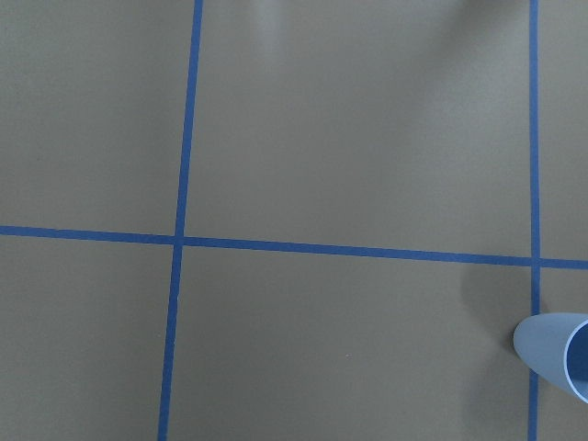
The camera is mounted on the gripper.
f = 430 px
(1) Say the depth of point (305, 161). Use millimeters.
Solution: around 483 mm
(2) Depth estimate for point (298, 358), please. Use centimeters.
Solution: around 46 cm
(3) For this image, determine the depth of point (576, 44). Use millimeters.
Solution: around 502 mm
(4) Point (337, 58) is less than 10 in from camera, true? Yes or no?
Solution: no
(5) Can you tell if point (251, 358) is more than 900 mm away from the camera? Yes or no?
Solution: no
